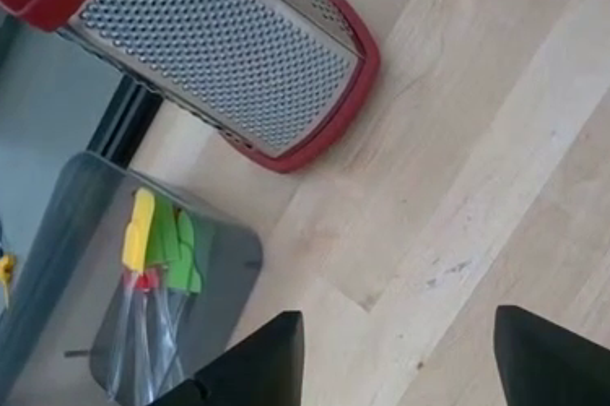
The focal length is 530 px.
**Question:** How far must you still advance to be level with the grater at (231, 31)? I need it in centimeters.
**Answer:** 17.2

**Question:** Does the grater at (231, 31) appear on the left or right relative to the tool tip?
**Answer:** left

